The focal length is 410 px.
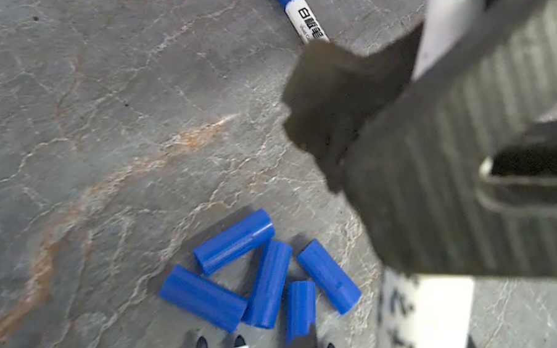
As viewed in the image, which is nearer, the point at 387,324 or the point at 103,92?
the point at 387,324

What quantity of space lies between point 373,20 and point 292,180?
127mm

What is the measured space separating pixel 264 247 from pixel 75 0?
0.483 ft

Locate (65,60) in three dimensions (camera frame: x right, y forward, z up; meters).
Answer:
(-0.095, 0.216, 0.051)

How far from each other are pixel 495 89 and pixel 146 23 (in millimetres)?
222

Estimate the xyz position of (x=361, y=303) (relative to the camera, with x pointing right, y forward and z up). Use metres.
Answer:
(0.044, 0.216, -0.061)

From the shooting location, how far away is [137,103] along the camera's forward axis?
0.218 metres

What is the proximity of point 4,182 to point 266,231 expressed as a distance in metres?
0.104

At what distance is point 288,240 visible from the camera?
0.216 meters

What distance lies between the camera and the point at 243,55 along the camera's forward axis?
241mm

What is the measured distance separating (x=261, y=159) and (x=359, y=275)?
7.6cm

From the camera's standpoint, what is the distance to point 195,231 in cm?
20.8

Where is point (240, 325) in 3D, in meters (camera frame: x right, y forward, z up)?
(-0.014, 0.201, -0.061)

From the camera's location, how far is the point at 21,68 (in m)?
0.210

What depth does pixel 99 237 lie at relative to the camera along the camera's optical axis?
0.198 m

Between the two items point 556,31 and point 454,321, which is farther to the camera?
point 454,321

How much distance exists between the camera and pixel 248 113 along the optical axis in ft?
0.758

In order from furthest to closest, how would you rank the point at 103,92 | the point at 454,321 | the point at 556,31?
the point at 103,92 > the point at 454,321 > the point at 556,31

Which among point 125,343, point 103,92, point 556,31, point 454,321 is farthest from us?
point 103,92

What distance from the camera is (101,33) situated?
0.224m

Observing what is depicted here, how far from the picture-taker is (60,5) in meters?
0.223

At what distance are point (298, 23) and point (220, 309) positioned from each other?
0.493 feet

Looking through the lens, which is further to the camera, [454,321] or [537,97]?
[454,321]
